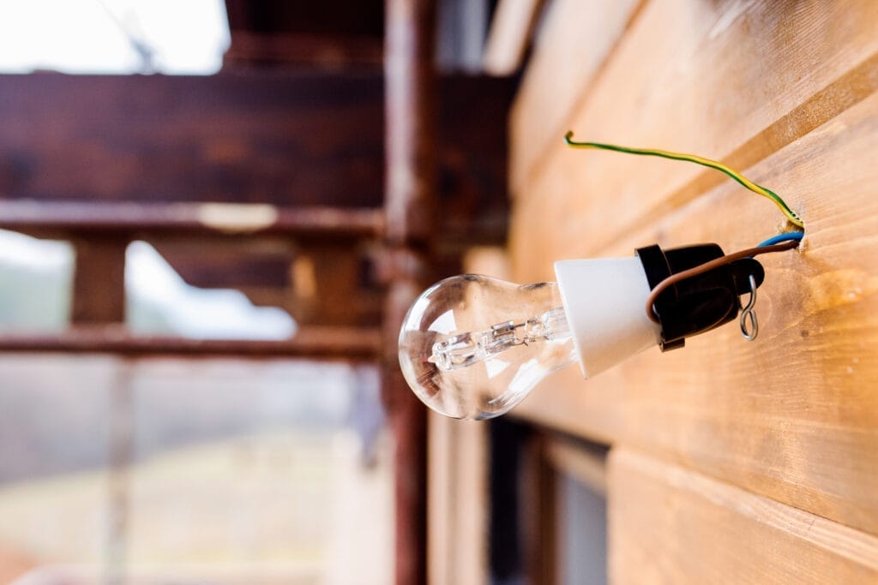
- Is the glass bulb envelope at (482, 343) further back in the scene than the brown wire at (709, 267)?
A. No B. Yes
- B
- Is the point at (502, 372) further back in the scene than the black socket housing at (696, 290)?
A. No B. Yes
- B
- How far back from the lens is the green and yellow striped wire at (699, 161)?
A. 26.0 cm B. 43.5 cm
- B
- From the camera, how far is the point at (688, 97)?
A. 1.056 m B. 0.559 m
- B
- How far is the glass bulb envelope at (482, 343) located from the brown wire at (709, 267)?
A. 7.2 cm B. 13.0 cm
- B
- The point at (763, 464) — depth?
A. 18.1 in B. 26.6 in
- A
